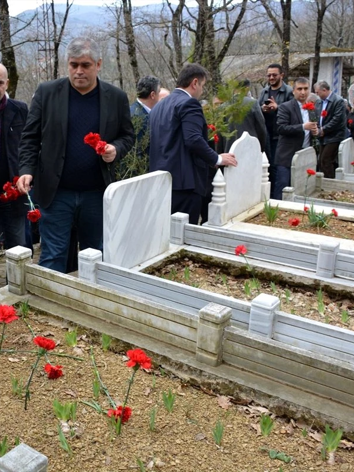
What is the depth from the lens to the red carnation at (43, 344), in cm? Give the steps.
Edges: (32, 339), (55, 347)
True size across the view: about 11.3 cm
Apparent size = sqrt((55 - 32)^2 + (347 - 339)^2) = 24 px
Focal length: about 530 px
Distance = focal length * true size / apparent size = 530 * 11.3 / 24 = 249.5 cm
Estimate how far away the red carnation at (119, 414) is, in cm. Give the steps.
Edges: (107, 414), (131, 414)
True size across the view: about 11.1 cm
Apparent size = 131 - 107 = 24 px
Distance = focal length * true size / apparent size = 530 * 11.1 / 24 = 245.1 cm
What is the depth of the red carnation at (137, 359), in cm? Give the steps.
Edges: (126, 363), (152, 363)
True size across the view: about 11.4 cm
Apparent size = 152 - 126 = 26 px
Distance = focal length * true size / apparent size = 530 * 11.4 / 26 = 232.4 cm
